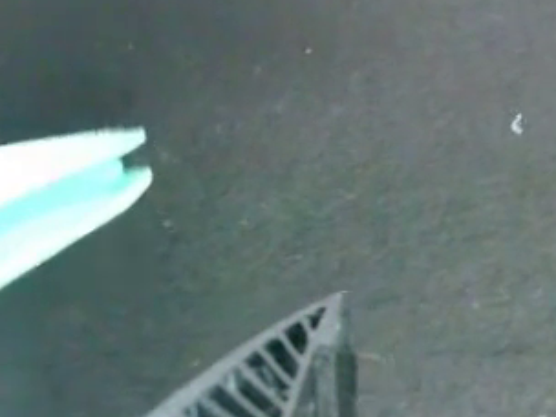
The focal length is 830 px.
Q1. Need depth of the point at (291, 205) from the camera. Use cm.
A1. 29.3 cm

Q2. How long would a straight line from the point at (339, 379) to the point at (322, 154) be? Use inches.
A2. 6.9 in

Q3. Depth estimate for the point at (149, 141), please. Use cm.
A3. 30.5 cm

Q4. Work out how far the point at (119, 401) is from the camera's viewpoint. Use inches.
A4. 11.5 in

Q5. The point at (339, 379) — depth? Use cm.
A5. 12.6 cm

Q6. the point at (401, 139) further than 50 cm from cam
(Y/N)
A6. N

